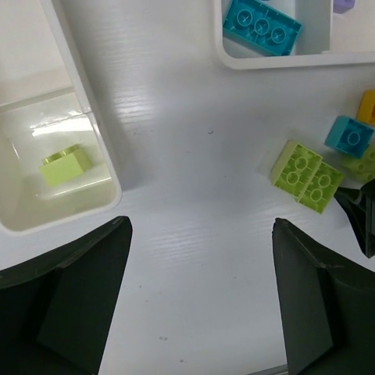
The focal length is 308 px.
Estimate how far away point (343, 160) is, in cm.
31.4
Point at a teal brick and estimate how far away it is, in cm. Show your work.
Position in the image: (262, 23)
Opposite edges: (227, 12), (294, 43)
Size in the image = √((294 − 227)² + (43 − 12)²) = 74 px
Real size ≈ 6.3 cm
Depth = focal length × real size / size in the image = 308 × 6.3 / 74 = 26.2 cm
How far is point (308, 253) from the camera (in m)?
0.095
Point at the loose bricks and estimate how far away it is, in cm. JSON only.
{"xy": [308, 176], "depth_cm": 29.9}
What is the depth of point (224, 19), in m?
0.269
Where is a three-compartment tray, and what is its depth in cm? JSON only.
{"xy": [326, 59], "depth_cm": 20.2}
